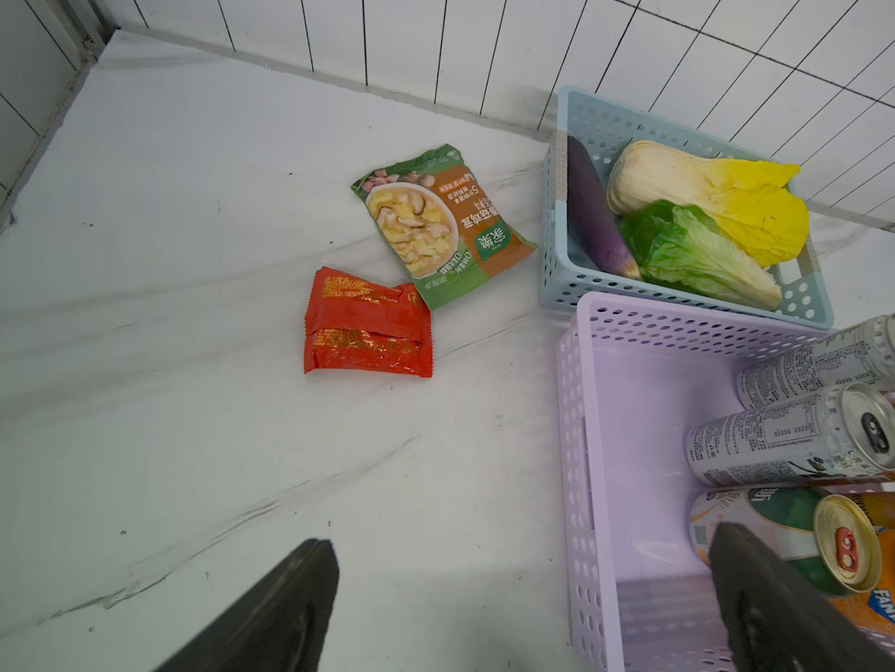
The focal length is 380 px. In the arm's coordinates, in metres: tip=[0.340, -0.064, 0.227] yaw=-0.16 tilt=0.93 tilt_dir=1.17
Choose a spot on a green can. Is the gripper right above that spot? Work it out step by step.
Green can: at (809, 523)
Going straight down, the gripper lands at: (410, 528)
Error right in the picture ~ 0.237 m
Error up in the picture ~ 0.004 m
Picture right, in the arm's axes = (cos(yaw), sin(yaw)) = (cos(-0.16), sin(-0.16)) = (0.987, -0.159)
Picture up, in the arm's axes = (-sin(yaw), cos(yaw)) = (0.159, 0.987)
Move = error right * picture right + error up * picture up = 0.237 * (0.987, -0.159) + 0.004 * (0.159, 0.987) = (0.235, -0.034) m
New position = tip + move = (0.340, -0.064) + (0.235, -0.034) = (0.575, -0.098) m
Length of the move = sqrt(0.235**2 + (-0.034)**2) = 0.237 m
Lined up (within 0.02 m)? 0.237 >= 0.02, so no
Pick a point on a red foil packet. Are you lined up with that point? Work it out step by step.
Red foil packet: at (366, 320)
Going straight down, the gripper lands at: (410, 528)
Error right in the picture ~ -0.050 m
Error up in the picture ~ 0.141 m
Picture right, in the arm's axes = (cos(yaw), sin(yaw)) = (cos(-0.16), sin(-0.16)) = (0.987, -0.159)
Picture up, in the arm's axes = (-sin(yaw), cos(yaw)) = (0.159, 0.987)
Move = error right * picture right + error up * picture up = -0.050 * (0.987, -0.159) + 0.141 * (0.159, 0.987) = (-0.027, 0.147) m
New position = tip + move = (0.340, -0.064) + (-0.027, 0.147) = (0.313, 0.083) m
Length of the move = sqrt((-0.027)**2 + 0.147**2) = 0.149 m
Lined up (within 0.02 m)? 0.149 >= 0.02, so no
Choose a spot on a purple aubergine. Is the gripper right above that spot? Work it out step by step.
Purple aubergine: at (593, 225)
Going straight down, the gripper lands at: (410, 528)
Error right in the picture ~ 0.142 m
Error up in the picture ~ 0.246 m
Picture right, in the arm's axes = (cos(yaw), sin(yaw)) = (cos(-0.16), sin(-0.16)) = (0.987, -0.159)
Picture up, in the arm's axes = (-sin(yaw), cos(yaw)) = (0.159, 0.987)
Move = error right * picture right + error up * picture up = 0.142 * (0.987, -0.159) + 0.246 * (0.159, 0.987) = (0.179, 0.220) m
New position = tip + move = (0.340, -0.064) + (0.179, 0.220) = (0.519, 0.156) m
Length of the move = sqrt(0.179**2 + 0.220**2) = 0.284 m
Lined up (within 0.02 m)? 0.284 >= 0.02, so no
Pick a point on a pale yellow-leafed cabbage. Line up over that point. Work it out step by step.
Pale yellow-leafed cabbage: at (738, 190)
Going straight down, the gripper lands at: (410, 528)
Error right in the picture ~ 0.294 m
Error up in the picture ~ 0.296 m
Picture right, in the arm's axes = (cos(yaw), sin(yaw)) = (cos(-0.16), sin(-0.16)) = (0.987, -0.159)
Picture up, in the arm's axes = (-sin(yaw), cos(yaw)) = (0.159, 0.987)
Move = error right * picture right + error up * picture up = 0.294 * (0.987, -0.159) + 0.296 * (0.159, 0.987) = (0.337, 0.245) m
New position = tip + move = (0.340, -0.064) + (0.337, 0.245) = (0.677, 0.181) m
Length of the move = sqrt(0.337**2 + 0.245**2) = 0.417 m
Already lined up (within 0.02 m)? 0.417 >= 0.02, so no
